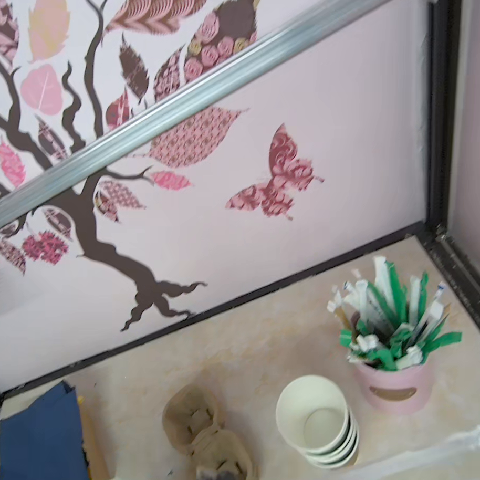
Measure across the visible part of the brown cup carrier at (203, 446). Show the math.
True size ≈ 8.5 cm
Opposite edges: (188, 456), (230, 430)
Size in pixels = √((230 - 188)² + (456 - 430)²) = 49 px
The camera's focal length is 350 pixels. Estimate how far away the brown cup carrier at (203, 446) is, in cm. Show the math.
Depth = focal length · true size / size in pixels = 350 · 8.5 / 49 = 60.7 cm
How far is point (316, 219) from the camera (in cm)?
72.2
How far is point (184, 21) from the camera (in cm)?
45.7
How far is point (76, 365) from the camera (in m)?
0.949
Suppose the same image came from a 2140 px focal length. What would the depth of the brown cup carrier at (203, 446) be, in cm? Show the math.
Depth = focal length · true size / size in pixels = 2140 · 8.5 / 49 = 371.2 cm
